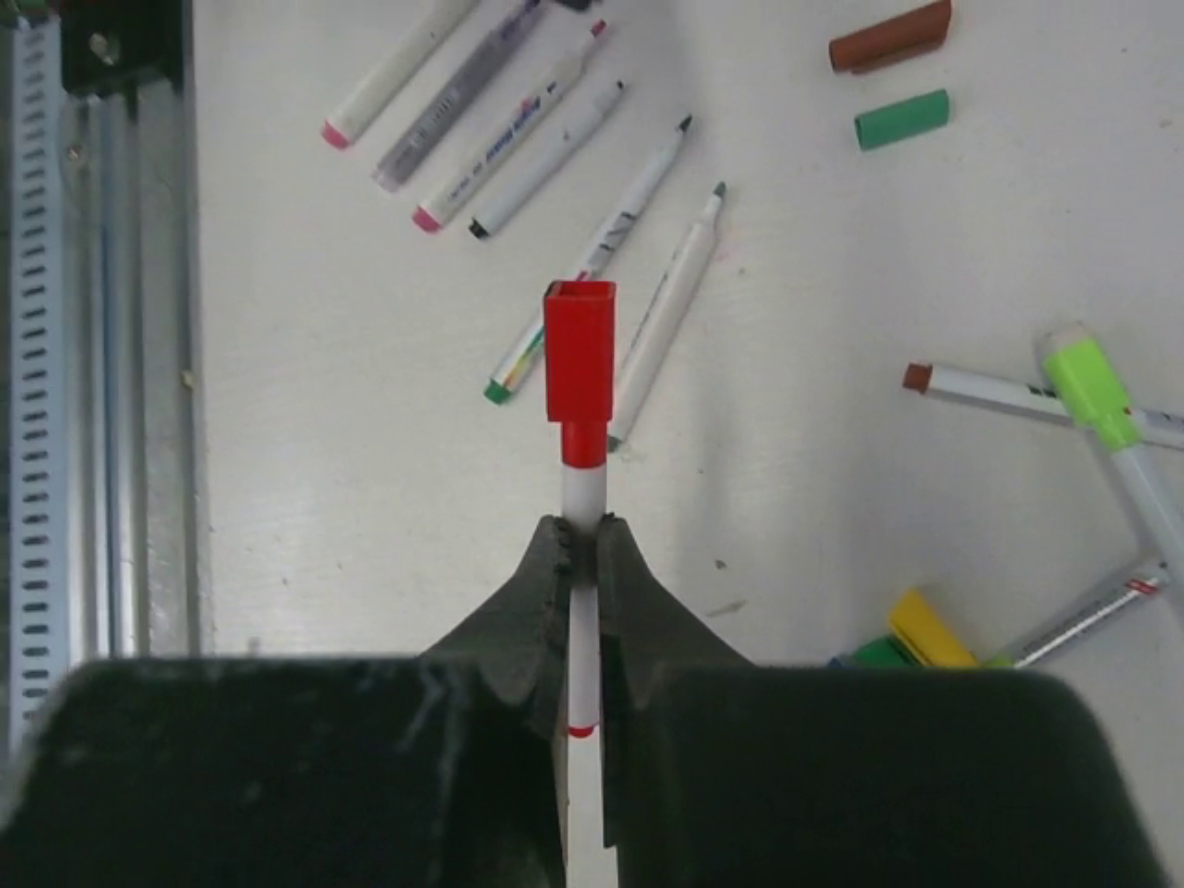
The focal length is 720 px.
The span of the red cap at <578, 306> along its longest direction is 1.3 inches.
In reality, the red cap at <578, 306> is 0.4 inches wide.
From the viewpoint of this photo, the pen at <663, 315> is 10.7 inches away.
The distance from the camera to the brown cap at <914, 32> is 10.0 inches.
